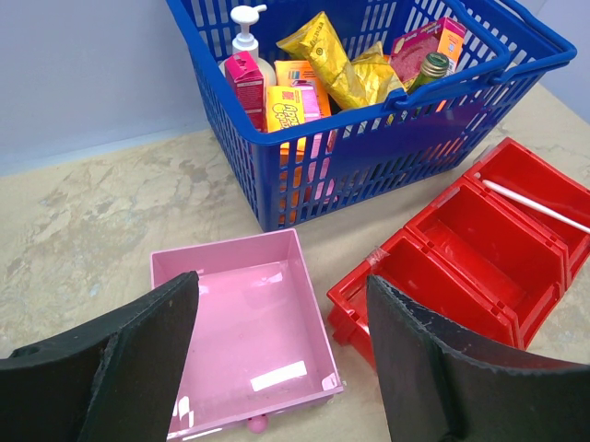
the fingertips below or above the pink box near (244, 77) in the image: below
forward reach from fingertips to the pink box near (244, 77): 28 centimetres
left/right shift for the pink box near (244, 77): left 5 centimetres
